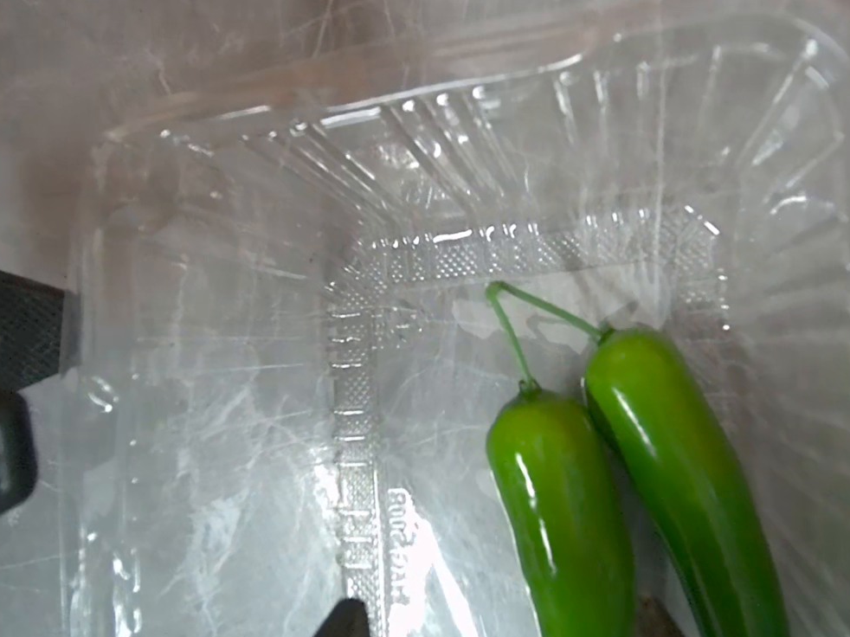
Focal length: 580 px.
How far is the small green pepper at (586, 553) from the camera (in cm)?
11.5
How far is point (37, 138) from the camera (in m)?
0.184
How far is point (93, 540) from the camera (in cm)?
16.7
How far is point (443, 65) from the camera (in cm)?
15.1
